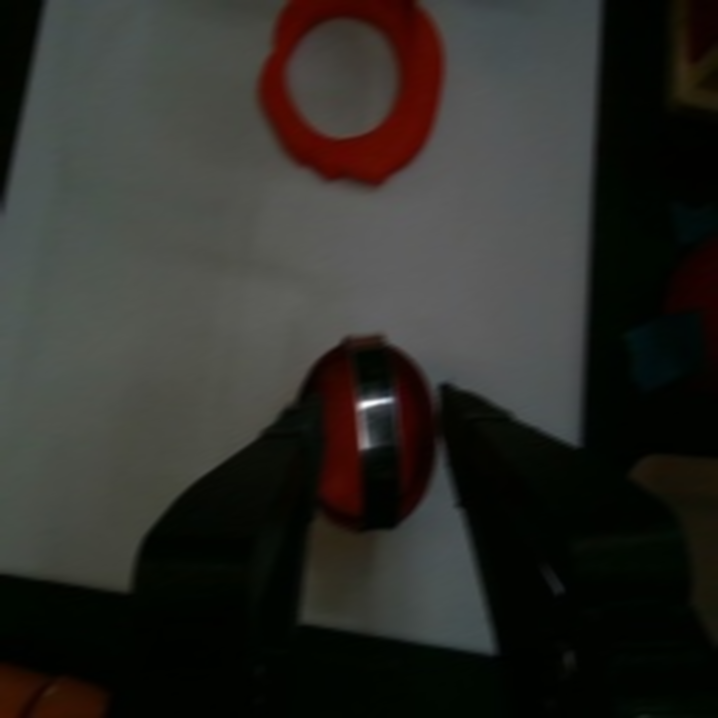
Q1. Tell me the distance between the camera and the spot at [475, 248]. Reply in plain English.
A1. About 21.5 centimeters.

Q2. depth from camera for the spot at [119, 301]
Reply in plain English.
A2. The depth is 19.6 centimeters.

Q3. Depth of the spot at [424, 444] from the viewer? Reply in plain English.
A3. The depth is 15.9 centimeters.

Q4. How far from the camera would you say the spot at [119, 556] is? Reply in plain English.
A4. Around 18.6 centimeters.

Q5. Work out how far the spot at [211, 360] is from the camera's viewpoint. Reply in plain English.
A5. The camera is 19.8 centimeters from the spot at [211, 360].

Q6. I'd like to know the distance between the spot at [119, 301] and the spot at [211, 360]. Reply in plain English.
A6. Straight line: 4.6 centimeters.

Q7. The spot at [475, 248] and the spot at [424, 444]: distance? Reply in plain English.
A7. It's about 9.1 centimeters.

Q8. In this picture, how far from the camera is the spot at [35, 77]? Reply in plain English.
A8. 20.2 centimeters or so.

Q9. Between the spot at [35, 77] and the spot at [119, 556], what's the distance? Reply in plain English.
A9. About 16.9 centimeters, straight-line.

